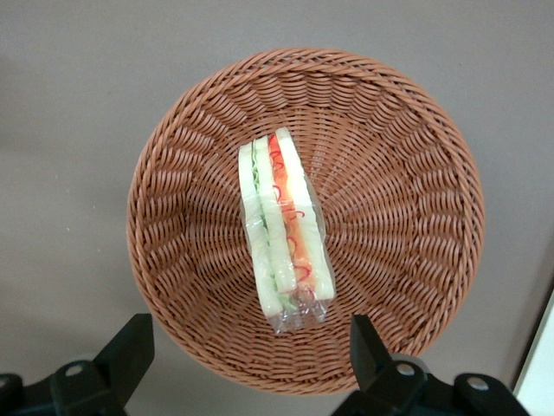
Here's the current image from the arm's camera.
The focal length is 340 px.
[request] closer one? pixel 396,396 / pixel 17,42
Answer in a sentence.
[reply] Between pixel 396,396 and pixel 17,42, the one more in the foreground is pixel 396,396.
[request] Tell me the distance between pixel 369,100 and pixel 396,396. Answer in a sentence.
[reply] distance from pixel 369,100 to pixel 396,396 is roughly 23.2 cm
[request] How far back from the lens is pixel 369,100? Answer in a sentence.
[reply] From where the picture was taken, pixel 369,100 is about 27.1 cm away.
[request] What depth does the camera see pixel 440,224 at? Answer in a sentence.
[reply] Looking through the camera, pixel 440,224 is about 29.1 cm away.
